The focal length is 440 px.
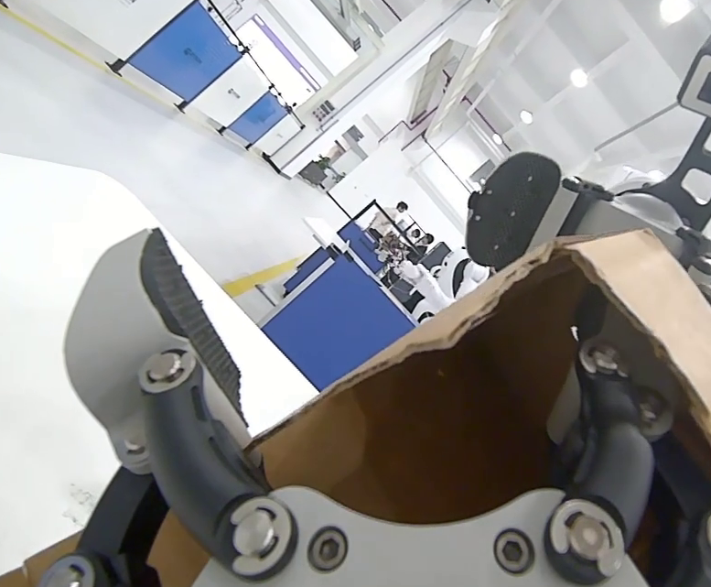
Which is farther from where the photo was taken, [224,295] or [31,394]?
[224,295]

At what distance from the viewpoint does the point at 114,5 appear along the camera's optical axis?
3398mm

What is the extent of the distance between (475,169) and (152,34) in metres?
4.471

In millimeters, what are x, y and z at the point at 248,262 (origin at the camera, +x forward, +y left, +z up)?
(3351, 782, 233)

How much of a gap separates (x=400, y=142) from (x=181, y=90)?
292.5 cm

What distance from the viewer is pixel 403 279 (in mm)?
2457

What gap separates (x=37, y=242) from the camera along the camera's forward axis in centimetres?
41.3

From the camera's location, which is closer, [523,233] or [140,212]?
[523,233]

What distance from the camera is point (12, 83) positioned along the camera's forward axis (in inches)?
88.67

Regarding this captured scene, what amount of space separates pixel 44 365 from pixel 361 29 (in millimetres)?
6951

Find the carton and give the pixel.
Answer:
(444,419)

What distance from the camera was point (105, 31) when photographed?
3572mm

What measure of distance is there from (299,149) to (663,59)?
176.65 inches

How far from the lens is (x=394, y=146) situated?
6.201m

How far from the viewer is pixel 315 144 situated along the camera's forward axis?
5.945m

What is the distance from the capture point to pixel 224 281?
2793mm

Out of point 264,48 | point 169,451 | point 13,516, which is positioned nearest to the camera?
point 169,451

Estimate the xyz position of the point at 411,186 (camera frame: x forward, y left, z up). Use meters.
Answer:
(6.360, -0.819, 1.582)
